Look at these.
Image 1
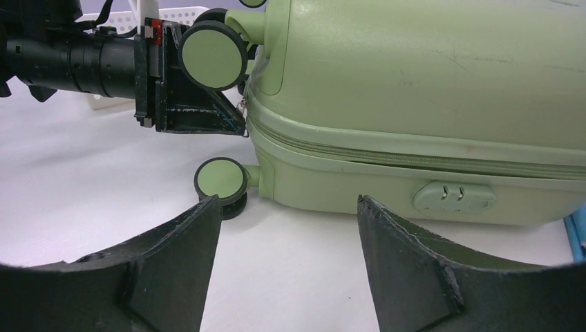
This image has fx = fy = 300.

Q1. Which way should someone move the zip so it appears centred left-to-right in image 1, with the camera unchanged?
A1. Left.

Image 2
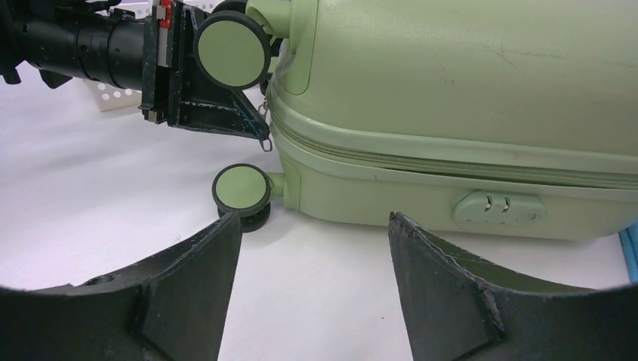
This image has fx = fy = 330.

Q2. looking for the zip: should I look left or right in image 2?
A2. Right.

